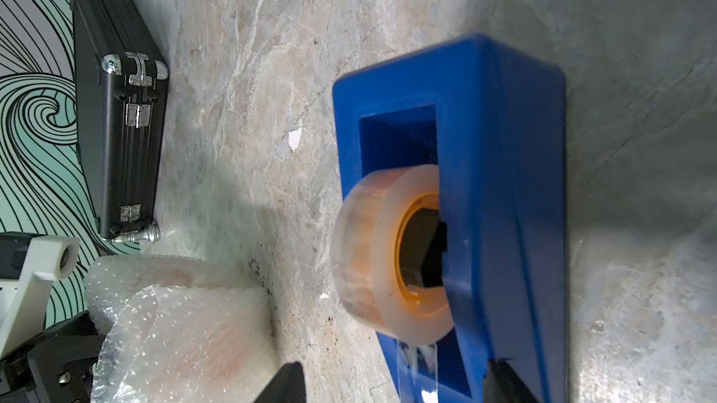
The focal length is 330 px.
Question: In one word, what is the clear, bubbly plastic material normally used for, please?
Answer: Cushioning

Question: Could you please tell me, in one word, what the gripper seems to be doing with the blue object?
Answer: Grasping

Question: From where the fingers are now, what move reaches the tape roll at (x=365, y=249)? Give all three directions. Use a full sentence.
Answer: Travel 0.6 centimetres to the left, 3.7 centimetres up and 0.9 centimetres forward.

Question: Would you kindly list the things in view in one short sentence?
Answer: I can see a blue tape dispenser with a roll of tape, some bubble wrap, a black case with metal latches, and a green surface with a black swirl pattern.

Question: Give me the fingertip distance to the bubble wrap at (x=171, y=305). Tell me briefly.
Answer: Distance is 17.9 centimetres.

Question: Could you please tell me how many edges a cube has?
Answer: A cube has twelve edges.

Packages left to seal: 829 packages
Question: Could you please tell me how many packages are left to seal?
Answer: 829 packages

